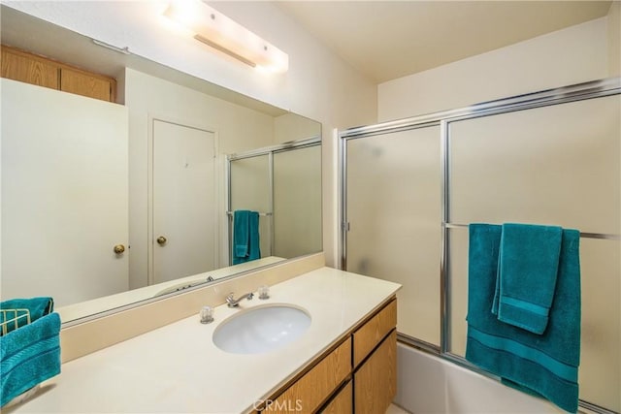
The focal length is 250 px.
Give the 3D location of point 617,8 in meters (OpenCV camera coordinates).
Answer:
(1.63, -1.06, 1.32)

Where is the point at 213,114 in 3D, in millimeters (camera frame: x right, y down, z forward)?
(-455, -434, 1171)

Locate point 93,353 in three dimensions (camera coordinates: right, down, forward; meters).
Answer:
(-0.67, 0.45, 0.77)

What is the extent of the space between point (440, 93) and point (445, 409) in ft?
7.38

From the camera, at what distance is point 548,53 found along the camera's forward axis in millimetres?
1652

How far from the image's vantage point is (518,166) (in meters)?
1.27

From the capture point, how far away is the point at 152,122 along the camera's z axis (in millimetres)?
986

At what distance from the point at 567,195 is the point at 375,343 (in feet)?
3.79

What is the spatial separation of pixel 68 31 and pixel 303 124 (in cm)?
109

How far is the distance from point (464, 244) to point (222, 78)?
5.13 ft

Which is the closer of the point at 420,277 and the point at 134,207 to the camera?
the point at 134,207

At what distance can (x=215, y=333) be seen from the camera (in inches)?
36.4

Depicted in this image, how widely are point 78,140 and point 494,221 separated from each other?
1.84 meters

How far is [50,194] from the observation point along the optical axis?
760 millimetres

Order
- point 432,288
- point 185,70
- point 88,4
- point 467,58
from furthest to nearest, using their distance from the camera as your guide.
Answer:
point 467,58 → point 432,288 → point 185,70 → point 88,4

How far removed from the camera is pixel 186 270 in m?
1.08

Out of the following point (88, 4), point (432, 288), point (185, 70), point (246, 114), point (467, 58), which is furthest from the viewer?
point (467, 58)

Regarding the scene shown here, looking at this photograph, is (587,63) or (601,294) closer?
(601,294)

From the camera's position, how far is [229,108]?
123cm

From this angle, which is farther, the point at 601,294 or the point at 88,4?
the point at 601,294

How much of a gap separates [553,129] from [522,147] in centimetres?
13

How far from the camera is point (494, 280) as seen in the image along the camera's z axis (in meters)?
1.21

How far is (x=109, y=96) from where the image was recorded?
876mm
